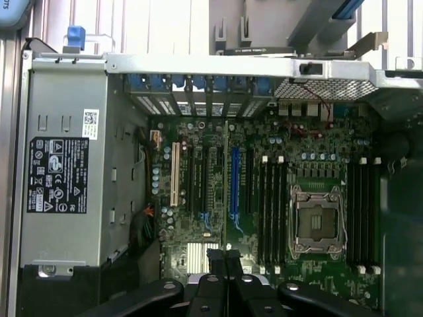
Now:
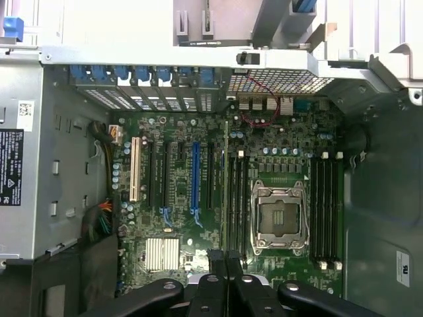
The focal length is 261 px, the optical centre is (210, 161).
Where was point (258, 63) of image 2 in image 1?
[320, 73]
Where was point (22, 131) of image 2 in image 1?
[87, 139]
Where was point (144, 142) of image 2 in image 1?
[184, 147]
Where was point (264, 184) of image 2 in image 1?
[302, 189]
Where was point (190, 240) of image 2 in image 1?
[228, 244]
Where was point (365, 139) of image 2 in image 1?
[407, 145]
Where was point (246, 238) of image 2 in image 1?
[284, 242]
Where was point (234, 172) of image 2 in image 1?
[273, 177]
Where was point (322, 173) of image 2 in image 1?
[358, 178]
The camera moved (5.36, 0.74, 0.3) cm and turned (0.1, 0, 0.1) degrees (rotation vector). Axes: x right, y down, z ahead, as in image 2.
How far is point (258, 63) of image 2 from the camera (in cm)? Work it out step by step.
Same point in image 1: (320, 73)
Lens distortion: small
Corrected for the turn = (320, 73) rotated by (-0.1, 0, -0.1) degrees = (320, 73)
Shift in x = 320 - 258 = 62 px
Pixels from centre = 320 - 210 = 110 px
Depth = (focal length * move right - pixels from centre * move ahead) / shift = (261 * 5.36 - 110 * 0.3) / 62 = (1398.96 - 33) / 62 = 1365.96 / 62 = 22.0 cm
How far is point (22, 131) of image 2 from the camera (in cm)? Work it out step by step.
Same point in image 1: (87, 139)
Lens distortion: small
Corrected for the turn = (87, 139) rotated by (-0.1, 0, -0.1) degrees = (87, 140)
Shift in x = 87 - 22 = 65 px
Pixels from centre = 87 - 210 = -123 px
Depth = (focal length * move right - pixels from centre * move ahead) / shift = (261 * 5.36 - (-123) * 0.3) / 65 = (1398.96 - (-36.9)) / 65 = 1435.86 / 65 = 22.1 cm
